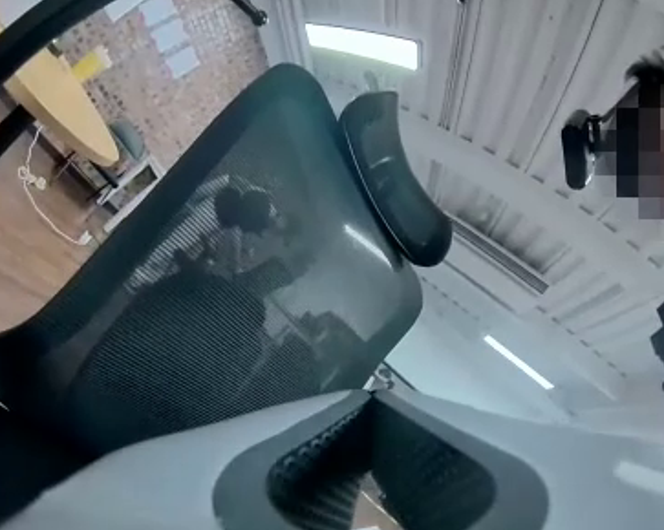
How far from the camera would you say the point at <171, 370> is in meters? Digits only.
0.27

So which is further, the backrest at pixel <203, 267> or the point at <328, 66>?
point at <328, 66>

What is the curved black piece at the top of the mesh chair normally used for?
Supporting a person's head

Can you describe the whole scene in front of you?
You're looking at a tilted view of an indoor room, with a dark mesh office chair in the middle. Behind it are a white ceiling with bright lights, a patterned brick-like surface and part of a light wooden table. A pale, smooth surface with a dark opening fills the bottom of the view, and part of a person is blurred out at the right edge.

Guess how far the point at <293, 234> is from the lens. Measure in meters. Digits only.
0.36

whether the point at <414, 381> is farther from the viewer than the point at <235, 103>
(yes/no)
Yes.

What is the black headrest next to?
The headrest is next to the top of the chair's mesh backrest.

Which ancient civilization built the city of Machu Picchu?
Machu Picchu was built by the Inca, in the fifteenth century.

